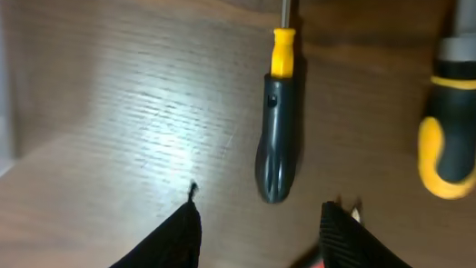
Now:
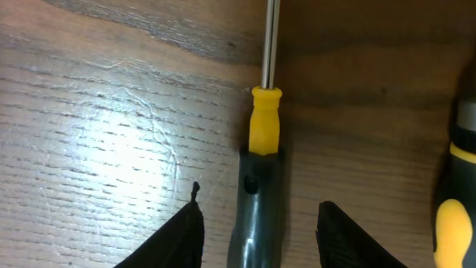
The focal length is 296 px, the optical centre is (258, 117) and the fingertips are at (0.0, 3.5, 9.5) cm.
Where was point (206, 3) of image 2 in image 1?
out of view
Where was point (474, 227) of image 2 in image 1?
[446, 137]
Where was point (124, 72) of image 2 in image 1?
[182, 20]
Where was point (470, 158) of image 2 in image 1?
[444, 82]
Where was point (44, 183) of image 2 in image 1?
[125, 104]
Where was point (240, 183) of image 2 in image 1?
[264, 104]
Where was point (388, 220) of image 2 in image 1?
[382, 137]
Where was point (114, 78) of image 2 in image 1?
[175, 25]
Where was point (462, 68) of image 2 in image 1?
[444, 13]
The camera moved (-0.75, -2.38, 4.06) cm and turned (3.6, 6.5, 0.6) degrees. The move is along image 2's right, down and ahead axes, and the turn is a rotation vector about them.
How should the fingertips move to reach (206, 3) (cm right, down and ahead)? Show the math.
Same point in image 1: out of view, so can't triangulate
Depth ≈ 10.3 cm
Right of the camera = (x - centre x) · depth / focal length = (206 - 258) · 10.3 / 296 = -1.8 cm
Down from the camera = (y - centre y) · depth / focal length = (3 - 117) · 10.3 / 296 = -4.0 cm
Offset = (right, down, depth) - fingertips = (-1.8, -4.0, 10.3) - (0.0, 3.5, 9.5) = (-1.8, -7.5, 0.8) cm
Between the fingers? no
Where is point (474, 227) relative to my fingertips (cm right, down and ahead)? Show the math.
Same point in image 1: (446, 137)
Lens distortion: small
With the camera's turn undone = (446, 137) rotated by (-3.6, -6.5, -0.6) degrees = (403, 152)
Shift in y = 152 - 227 = -75 px
Pixels from centre = 152 - 117 = 35 px
Depth = (focal length · move down - pixels from centre · move ahead) / shift = (296 · (-2.38) - 35 · 4.06) / (-75) = (-704.48 - 142.1) / (-75) = -846.58 / (-75) = 11.3 cm
Right of the camera ≈ 8.4 cm
Down from the camera ≈ 4.3 cm
Offset = (right, down, depth) - fingertips = (8.4, 4.3, 11.3) - (0.0, 3.5, 9.5) = (8.4, 0.8, 1.8) cm
Between the fingers? no
